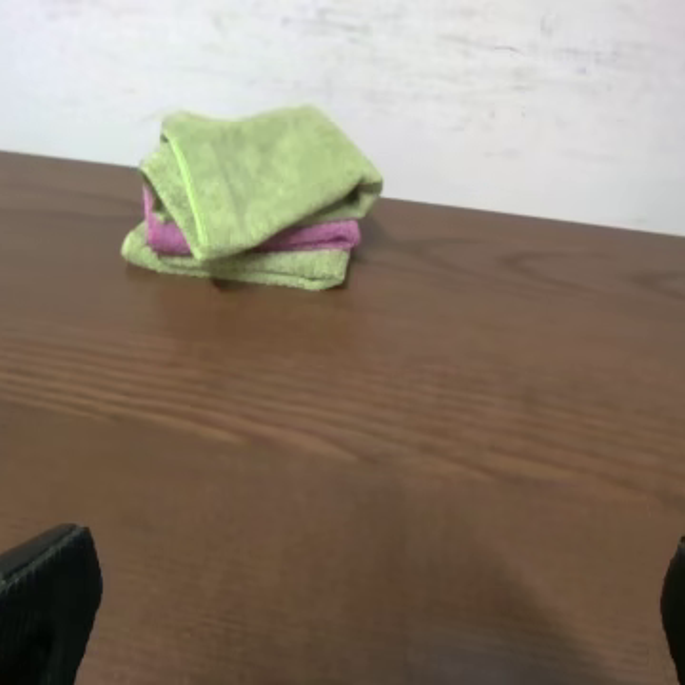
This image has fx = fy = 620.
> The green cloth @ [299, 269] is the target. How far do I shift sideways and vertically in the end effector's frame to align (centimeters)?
Move the gripper 5.8 cm left and 8.0 cm down.
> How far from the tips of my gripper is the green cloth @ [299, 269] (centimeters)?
The gap is 37.8 cm.
